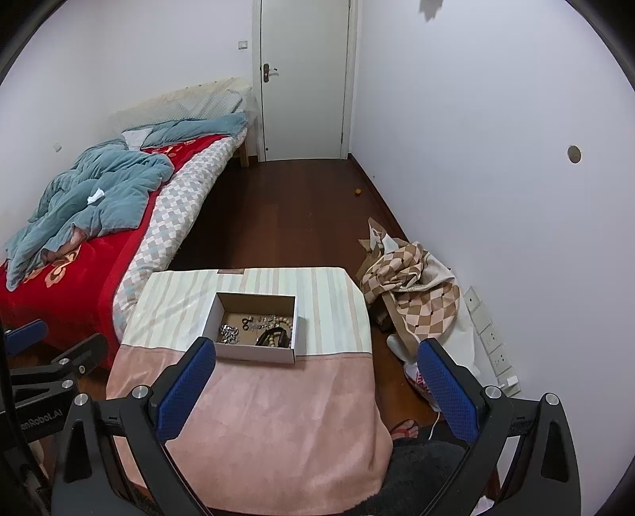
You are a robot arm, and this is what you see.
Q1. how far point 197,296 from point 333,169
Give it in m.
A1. 1.98

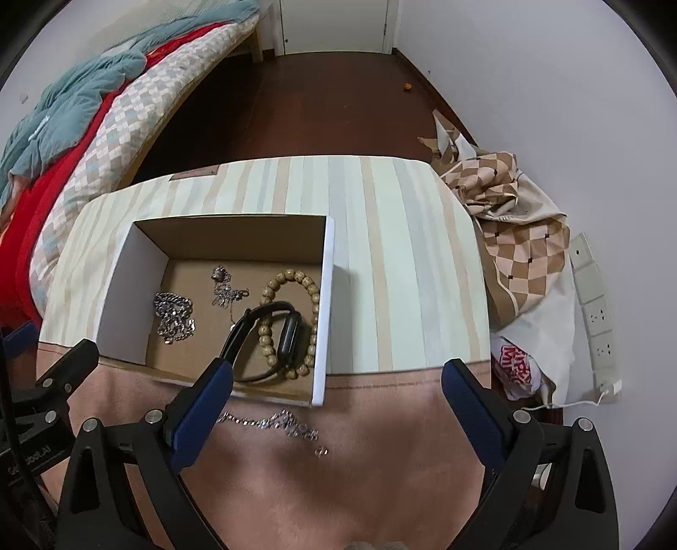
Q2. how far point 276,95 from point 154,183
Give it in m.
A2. 1.22

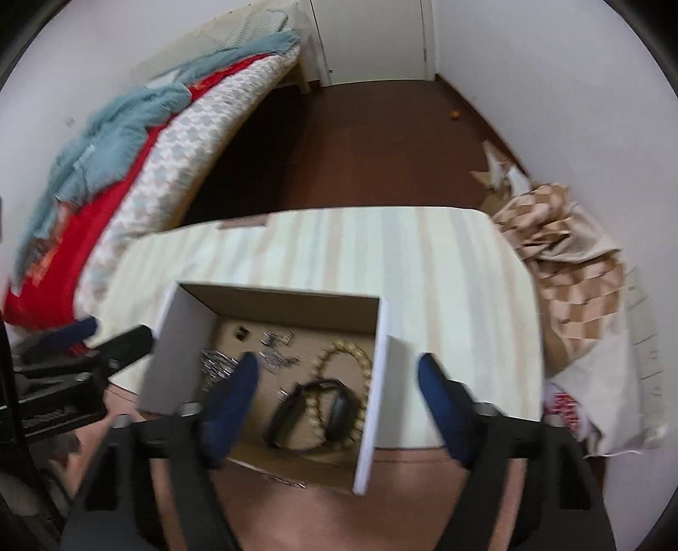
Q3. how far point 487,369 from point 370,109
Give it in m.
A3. 1.60

